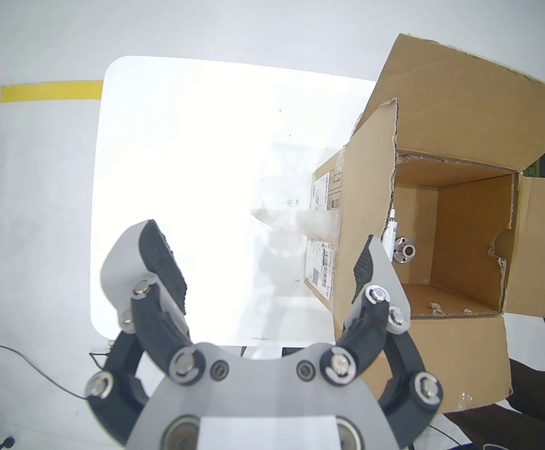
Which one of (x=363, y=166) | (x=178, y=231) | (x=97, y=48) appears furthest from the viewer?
(x=97, y=48)

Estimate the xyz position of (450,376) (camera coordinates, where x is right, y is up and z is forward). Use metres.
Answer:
(0.248, -0.200, 0.246)

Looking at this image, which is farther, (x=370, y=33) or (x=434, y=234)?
(x=370, y=33)

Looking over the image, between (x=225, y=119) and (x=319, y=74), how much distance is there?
225mm

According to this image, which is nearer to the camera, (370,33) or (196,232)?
(196,232)

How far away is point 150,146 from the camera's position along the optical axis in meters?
0.404

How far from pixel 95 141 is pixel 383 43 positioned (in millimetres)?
1625

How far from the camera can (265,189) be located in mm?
424

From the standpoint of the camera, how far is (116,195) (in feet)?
1.317

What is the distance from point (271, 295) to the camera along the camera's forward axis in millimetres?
432

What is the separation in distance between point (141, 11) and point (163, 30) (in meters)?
0.172

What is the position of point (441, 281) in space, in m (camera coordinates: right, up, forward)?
(0.377, -0.117, 0.415)

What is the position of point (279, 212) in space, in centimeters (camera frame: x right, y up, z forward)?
(2.9, 2.9, 42.7)

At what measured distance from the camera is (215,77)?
1.343 feet

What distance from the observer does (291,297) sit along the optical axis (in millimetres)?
435

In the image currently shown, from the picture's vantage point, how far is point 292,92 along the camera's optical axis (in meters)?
0.422

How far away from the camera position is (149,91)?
1.311 ft

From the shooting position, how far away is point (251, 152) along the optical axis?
1.377ft

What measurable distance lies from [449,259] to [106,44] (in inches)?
65.17

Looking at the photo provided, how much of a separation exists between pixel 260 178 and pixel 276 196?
5.1 centimetres

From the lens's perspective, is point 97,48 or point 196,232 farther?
point 97,48

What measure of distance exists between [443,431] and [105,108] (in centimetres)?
189.8

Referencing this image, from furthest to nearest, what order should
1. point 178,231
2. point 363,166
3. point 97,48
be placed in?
point 97,48 > point 178,231 > point 363,166
